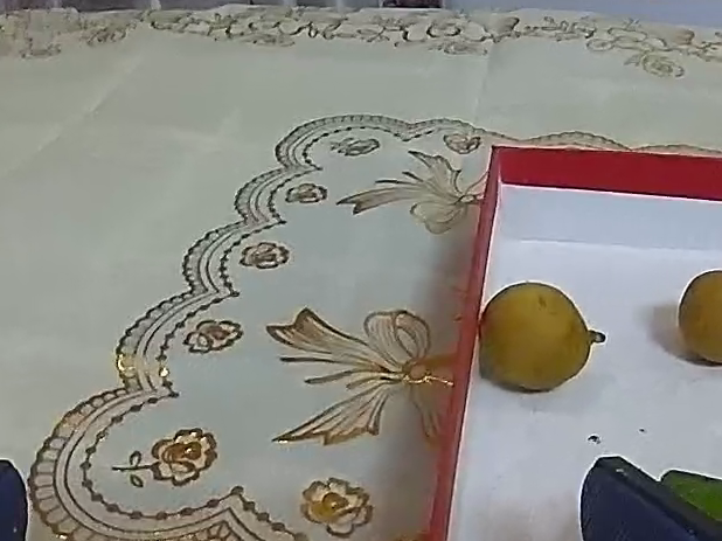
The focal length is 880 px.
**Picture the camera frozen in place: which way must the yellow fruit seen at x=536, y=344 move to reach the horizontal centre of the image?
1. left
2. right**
1. left

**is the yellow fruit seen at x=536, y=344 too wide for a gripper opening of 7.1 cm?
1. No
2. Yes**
1. No

